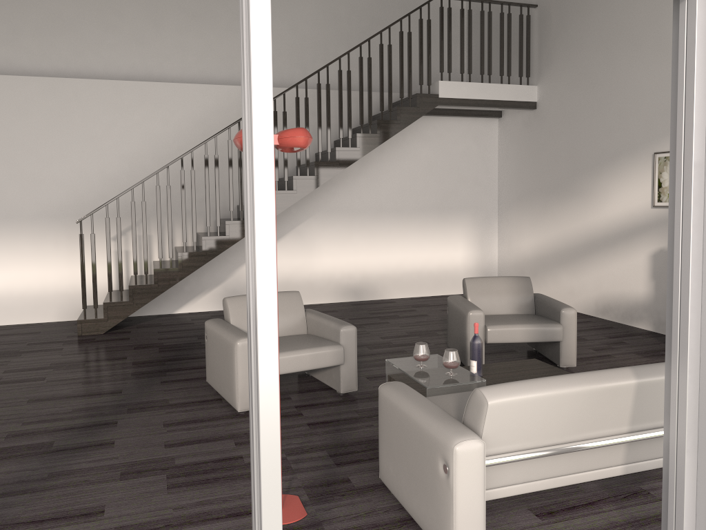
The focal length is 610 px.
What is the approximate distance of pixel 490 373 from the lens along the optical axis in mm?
4267

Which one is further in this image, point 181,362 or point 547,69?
point 547,69

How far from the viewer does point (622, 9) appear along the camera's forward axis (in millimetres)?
6883

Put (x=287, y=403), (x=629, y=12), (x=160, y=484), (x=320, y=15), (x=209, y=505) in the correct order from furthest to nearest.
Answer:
(x=320, y=15) > (x=629, y=12) > (x=287, y=403) > (x=160, y=484) > (x=209, y=505)

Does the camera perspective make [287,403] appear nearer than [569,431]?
No

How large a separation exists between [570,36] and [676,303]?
640 centimetres

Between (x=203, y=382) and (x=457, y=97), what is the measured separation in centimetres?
506

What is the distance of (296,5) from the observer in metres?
9.33

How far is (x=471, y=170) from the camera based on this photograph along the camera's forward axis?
30.6ft

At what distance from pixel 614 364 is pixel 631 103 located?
3110 millimetres

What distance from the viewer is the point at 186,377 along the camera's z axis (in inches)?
201

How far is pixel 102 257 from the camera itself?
25.4 ft

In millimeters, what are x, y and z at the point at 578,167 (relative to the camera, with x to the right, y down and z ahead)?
(2834, -931, 7692)

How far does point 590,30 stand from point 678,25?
225 inches

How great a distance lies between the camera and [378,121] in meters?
7.74

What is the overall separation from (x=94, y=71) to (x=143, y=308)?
3399 mm

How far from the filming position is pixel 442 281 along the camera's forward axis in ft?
30.4

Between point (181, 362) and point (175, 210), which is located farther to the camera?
point (175, 210)

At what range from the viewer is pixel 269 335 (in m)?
1.61

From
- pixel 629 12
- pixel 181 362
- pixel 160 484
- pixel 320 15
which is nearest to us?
pixel 160 484

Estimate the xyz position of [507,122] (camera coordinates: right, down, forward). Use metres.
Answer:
(2.32, -1.78, 9.15)

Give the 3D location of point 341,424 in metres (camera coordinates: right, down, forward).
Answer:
(-0.07, 1.20, 4.01)

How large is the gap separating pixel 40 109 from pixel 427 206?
5.31 meters
